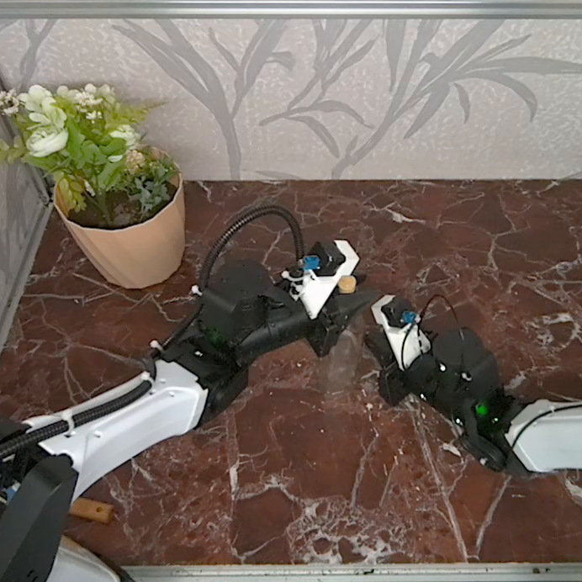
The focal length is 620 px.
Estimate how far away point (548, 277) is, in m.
1.095
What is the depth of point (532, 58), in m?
1.065
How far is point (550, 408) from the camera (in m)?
0.650
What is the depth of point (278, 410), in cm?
93.4
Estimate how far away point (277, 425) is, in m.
0.919
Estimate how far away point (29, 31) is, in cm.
101.4
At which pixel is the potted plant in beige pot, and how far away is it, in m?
(119, 197), 0.985 m
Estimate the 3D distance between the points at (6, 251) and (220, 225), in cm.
39.8
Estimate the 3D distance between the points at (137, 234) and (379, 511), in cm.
52.6
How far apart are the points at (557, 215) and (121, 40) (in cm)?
85.4
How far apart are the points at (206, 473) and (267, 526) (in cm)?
11.3
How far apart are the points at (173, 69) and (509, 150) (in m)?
0.656
